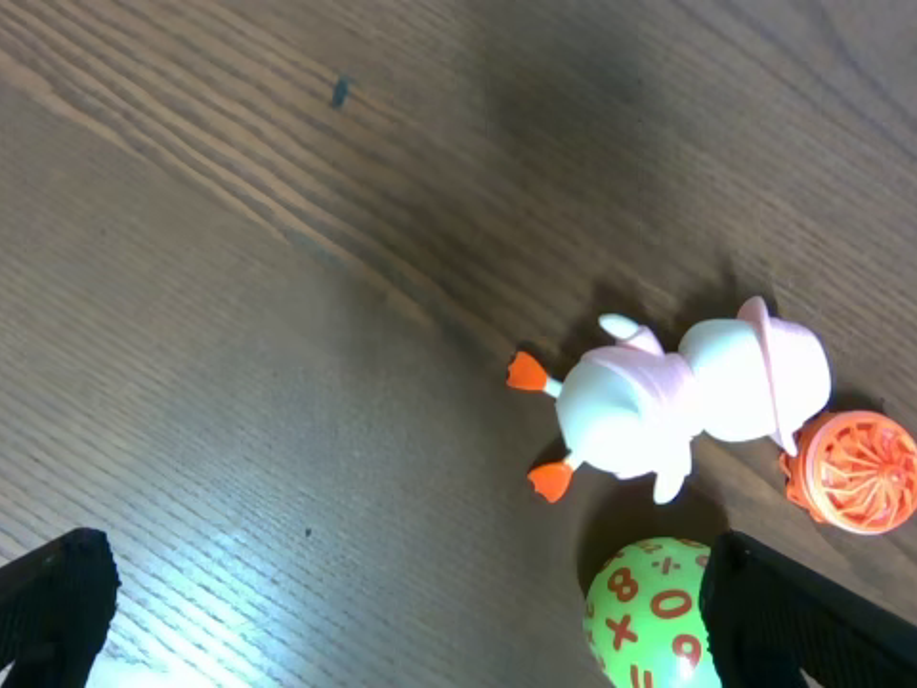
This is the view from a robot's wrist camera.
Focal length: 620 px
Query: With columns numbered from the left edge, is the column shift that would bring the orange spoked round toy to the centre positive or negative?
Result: negative
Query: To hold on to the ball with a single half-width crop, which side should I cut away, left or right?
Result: left
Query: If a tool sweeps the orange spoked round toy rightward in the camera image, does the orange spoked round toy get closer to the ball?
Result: no
